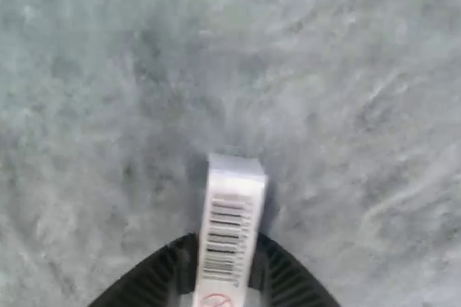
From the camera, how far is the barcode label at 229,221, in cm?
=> 10.4 cm.
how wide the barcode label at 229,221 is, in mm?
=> 11 mm.
